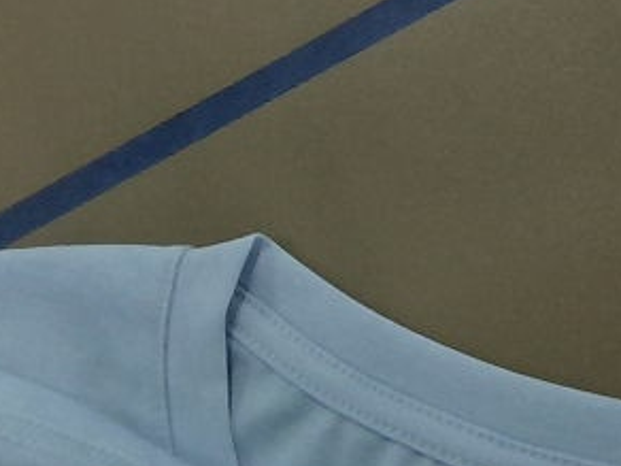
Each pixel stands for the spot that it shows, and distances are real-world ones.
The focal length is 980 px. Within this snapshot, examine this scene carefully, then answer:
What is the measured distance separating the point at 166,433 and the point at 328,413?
0.139 ft

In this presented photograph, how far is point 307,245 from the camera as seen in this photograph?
25.2 cm

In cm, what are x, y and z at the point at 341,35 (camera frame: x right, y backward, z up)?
(0.8, -25.9, 5.3)

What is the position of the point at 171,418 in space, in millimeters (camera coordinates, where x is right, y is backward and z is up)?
(-34, -255, -46)

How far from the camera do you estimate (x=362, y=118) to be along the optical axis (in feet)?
0.832

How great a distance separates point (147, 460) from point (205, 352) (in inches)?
1.17

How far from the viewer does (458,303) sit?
0.238m

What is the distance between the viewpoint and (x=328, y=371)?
243 millimetres

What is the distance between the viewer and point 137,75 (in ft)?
0.899

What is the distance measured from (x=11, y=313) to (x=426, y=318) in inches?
4.38

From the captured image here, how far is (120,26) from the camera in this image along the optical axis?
0.278 m

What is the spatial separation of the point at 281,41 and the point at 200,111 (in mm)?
29

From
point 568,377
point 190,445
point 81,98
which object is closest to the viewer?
point 568,377

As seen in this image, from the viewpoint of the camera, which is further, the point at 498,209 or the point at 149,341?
the point at 149,341

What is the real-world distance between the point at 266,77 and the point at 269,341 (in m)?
0.070

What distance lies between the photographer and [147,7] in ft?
0.910

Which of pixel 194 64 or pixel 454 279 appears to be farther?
pixel 194 64

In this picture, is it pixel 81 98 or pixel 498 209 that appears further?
pixel 81 98

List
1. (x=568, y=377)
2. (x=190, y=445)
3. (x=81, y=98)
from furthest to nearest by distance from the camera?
1. (x=81, y=98)
2. (x=190, y=445)
3. (x=568, y=377)

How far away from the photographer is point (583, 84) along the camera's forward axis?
23.9 cm

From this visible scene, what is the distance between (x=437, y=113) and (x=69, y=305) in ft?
0.357

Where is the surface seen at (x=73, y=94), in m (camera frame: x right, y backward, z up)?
(-0.066, -0.279, 0.039)

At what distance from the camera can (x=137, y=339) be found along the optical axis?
0.261 metres
